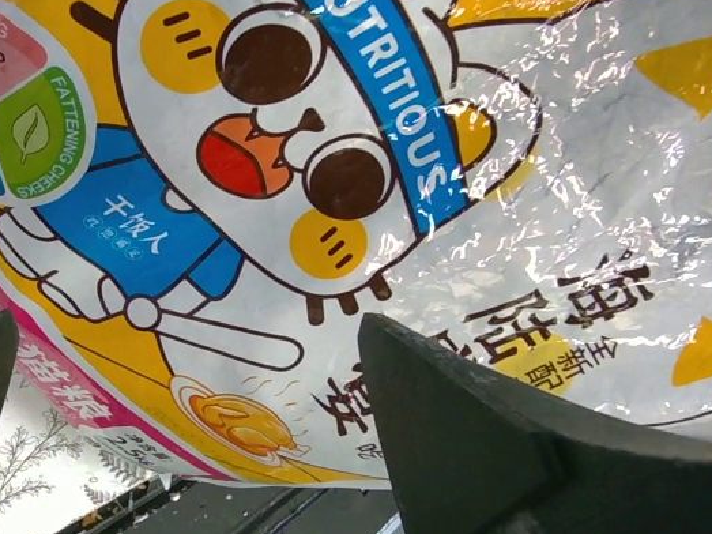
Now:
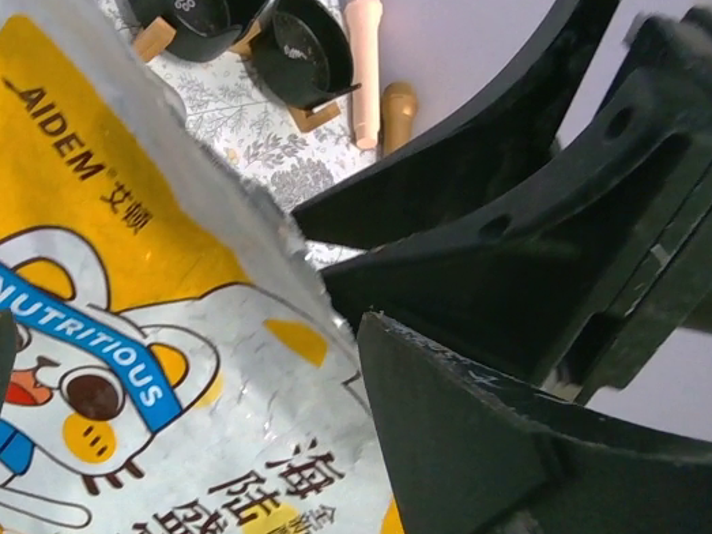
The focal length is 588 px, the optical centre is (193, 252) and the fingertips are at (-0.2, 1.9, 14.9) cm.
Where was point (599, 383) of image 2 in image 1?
out of view
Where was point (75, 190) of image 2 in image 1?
out of view
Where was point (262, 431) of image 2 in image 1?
[567, 233]
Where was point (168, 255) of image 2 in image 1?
out of view
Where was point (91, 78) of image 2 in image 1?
out of view
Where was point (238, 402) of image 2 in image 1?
[547, 193]
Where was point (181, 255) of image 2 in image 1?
out of view
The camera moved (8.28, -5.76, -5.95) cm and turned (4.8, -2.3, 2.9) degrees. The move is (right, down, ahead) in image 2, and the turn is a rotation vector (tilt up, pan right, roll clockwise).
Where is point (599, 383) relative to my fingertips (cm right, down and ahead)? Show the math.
Same point in image 1: out of view, so can't triangulate
Depth by eye ≈ 15.9 cm
Right of the camera = (x - centre x) * depth / focal length = (599 - 193) * 15.9 / 588 = 11.0 cm
Down from the camera = (y - centre y) * depth / focal length = (383 - 252) * 15.9 / 588 = 3.5 cm
From the fingertips = (right, down, depth) - fingertips = (11.0, 3.5, 15.9) - (-0.2, 1.9, 14.9) = (11.2, 1.6, 1.0) cm
Between the fingers? no
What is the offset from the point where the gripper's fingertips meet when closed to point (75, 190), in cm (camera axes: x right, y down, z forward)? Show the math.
Same point in image 1: out of view, so can't triangulate
Depth by eye ≈ 17.5 cm
Right of the camera = (x - centre x) * depth / focal length = (75 - 193) * 17.5 / 588 = -3.5 cm
Down from the camera = (y - centre y) * depth / focal length = (190 - 252) * 17.5 / 588 = -1.8 cm
From the fingertips = (right, down, depth) - fingertips = (-3.5, -1.8, 17.5) - (-0.2, 1.9, 14.9) = (-3.3, -3.7, 2.6) cm
Between the fingers? no
